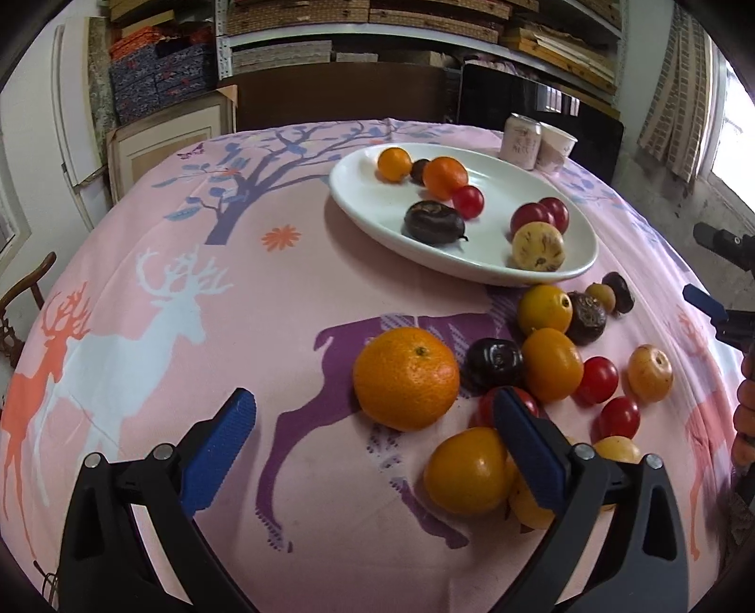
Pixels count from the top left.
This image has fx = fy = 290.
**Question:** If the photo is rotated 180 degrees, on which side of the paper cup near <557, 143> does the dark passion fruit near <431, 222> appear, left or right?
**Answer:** Right

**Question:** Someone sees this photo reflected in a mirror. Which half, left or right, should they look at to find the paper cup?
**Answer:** Left

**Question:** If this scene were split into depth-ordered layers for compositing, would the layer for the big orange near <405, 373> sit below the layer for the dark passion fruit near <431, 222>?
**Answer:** No

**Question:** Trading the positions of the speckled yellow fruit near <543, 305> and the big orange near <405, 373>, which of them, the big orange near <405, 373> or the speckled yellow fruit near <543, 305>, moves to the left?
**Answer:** The speckled yellow fruit

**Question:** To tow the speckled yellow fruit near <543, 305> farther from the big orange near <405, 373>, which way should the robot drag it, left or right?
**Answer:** Right

